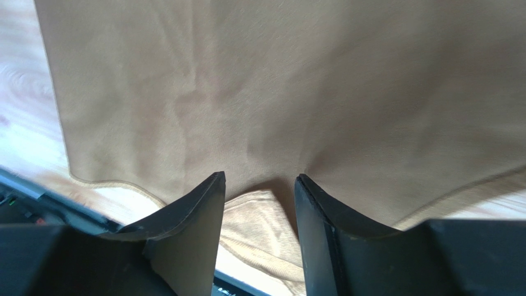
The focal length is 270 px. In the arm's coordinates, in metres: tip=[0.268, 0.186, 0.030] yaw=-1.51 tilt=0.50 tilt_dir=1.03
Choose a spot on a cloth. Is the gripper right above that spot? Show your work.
Cloth: at (358, 93)
Going straight down, the gripper lands at: (271, 159)
Error right in the image ≈ 0.043 m
Error up in the image ≈ 0.050 m
Image right, in the arm's axes = (cos(yaw), sin(yaw)) = (cos(-1.51), sin(-1.51)) = (0.061, -0.998)
Image up, in the arm's axes = (-sin(yaw), cos(yaw)) = (0.998, 0.061)
Move = error right × image right + error up × image up = 0.043 × (0.061, -0.998) + 0.050 × (0.998, 0.061) = (0.053, -0.040) m
New position = tip + move = (0.268, 0.186) + (0.053, -0.040) = (0.321, 0.146) m
Length of the move = √(0.053² + (-0.040)²) = 0.066 m
Lined up (within 0.02 m)? 0.066 ≥ 0.02, so no
